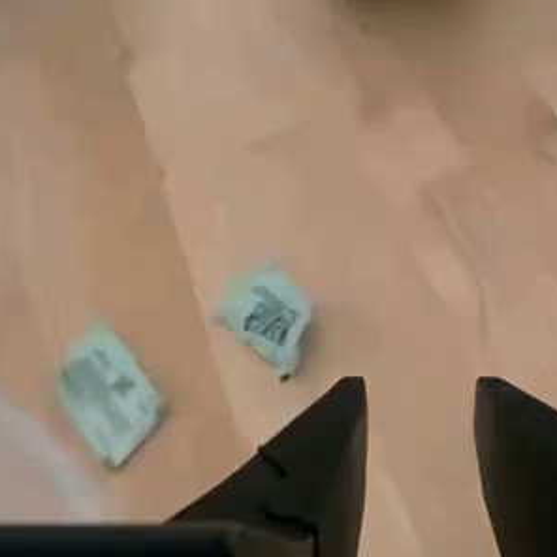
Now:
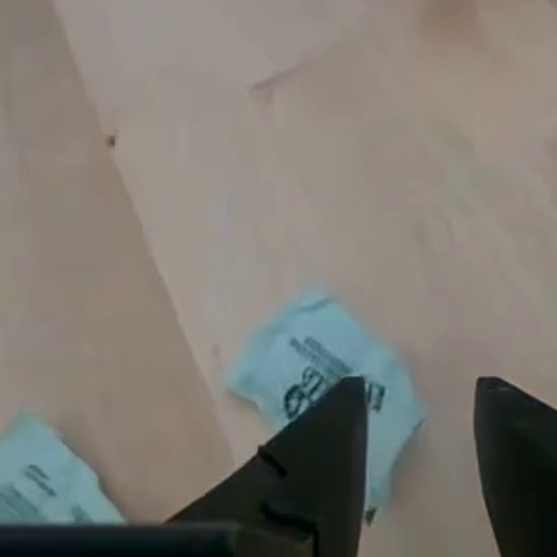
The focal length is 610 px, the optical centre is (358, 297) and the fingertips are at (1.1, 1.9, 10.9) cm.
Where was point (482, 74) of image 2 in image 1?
[387, 147]
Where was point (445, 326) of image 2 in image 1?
[344, 288]
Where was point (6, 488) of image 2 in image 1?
[83, 358]
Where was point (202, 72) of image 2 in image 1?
[221, 134]
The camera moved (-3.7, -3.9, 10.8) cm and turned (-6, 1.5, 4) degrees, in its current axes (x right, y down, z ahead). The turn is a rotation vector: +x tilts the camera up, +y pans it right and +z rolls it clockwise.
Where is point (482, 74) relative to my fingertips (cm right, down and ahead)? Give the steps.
Match in image 1: (387, 147)
Lens distortion: small
Without the rotation = (387, 147) rotated by (6, -1.5, -4) degrees = (359, 76)
Disparity in x = 359 − 482 = -123 px
Pixels from centre = 359 − 358 = 1 px
Depth = (focal length × move right − pixels from centre × move ahead) / disparity = (610 × (-3.7) − 1 × 10.8) / (-123) = (-2257 − 10.8) / (-123) = -2267.8 / (-123) = 18.4 cm
Right of the camera = (x − centre x) × depth / focal length = (482 − 358) × 18.4 / 610 = 3.7 cm
Down from the camera = (y − centre y) × depth / focal length = (74 − 297) × 18.4 / 610 = -6.7 cm
From the fingertips = (right, down, depth) − fingertips = (3.7, -6.7, 18.4) − (1.1, 1.9, 10.9) = (2.6, -8.6, 7.5) cm
Would the fingertips close on that exact spot? no
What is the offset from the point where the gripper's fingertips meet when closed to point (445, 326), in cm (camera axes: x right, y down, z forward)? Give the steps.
Match in image 1: (344, 288)
Lens distortion: small
Without the rotation = (344, 288) rotated by (6, -1.5, -4) degrees = (325, 225)
Disparity in x = 325 − 445 = -120 px
Pixels from centre = 325 − 358 = -33 px
Depth = (focal length × move right − pixels from centre × move ahead) / disparity = (610 × (-3.7) − (-33) × 10.8) / (-120) = (-2257 − (-356.4)) / (-120) = -1900.6 / (-120) = 15.8 cm
Right of the camera = (x − centre x) × depth / focal length = (445 − 358) × 15.8 / 610 = 2.3 cm
Down from the camera = (y − centre y) × depth / focal length = (326 − 297) × 15.8 / 610 = 0.8 cm
From the fingertips = (right, down, depth) − fingertips = (2.3, 0.8, 15.8) − (1.1, 1.9, 10.9) = (1.2, -1.1, 4.9) cm
Would the fingertips close on that exact spot? no
